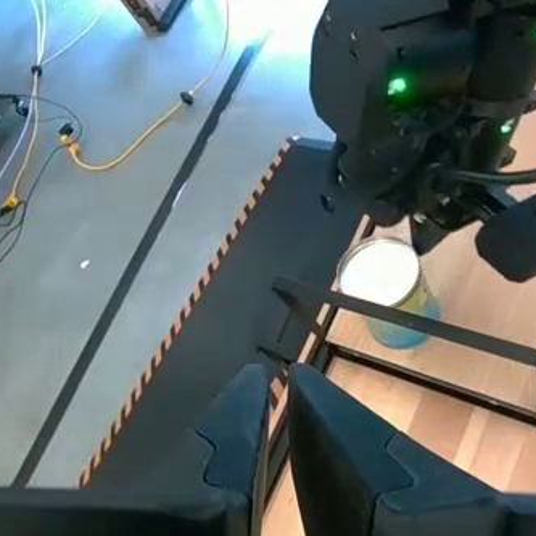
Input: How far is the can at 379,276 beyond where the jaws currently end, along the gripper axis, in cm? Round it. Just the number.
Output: 31
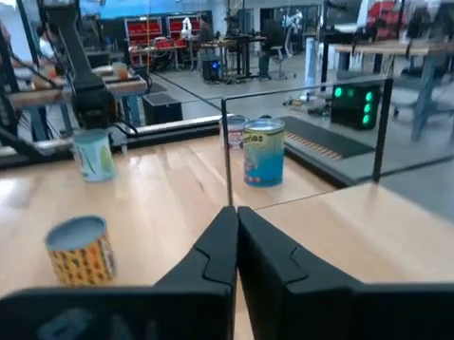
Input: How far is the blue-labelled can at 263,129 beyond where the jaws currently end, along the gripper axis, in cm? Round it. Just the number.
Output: 37
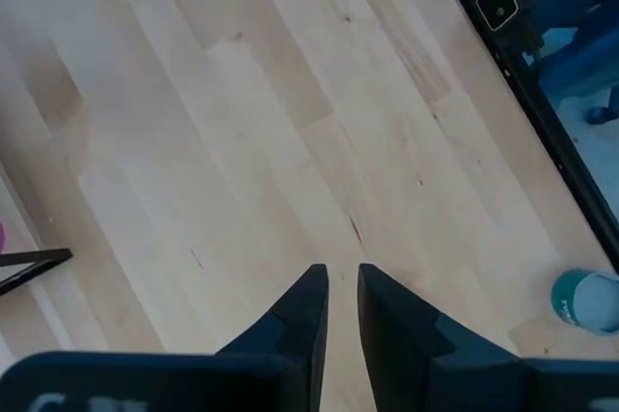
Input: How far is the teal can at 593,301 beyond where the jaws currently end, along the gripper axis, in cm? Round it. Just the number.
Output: 24
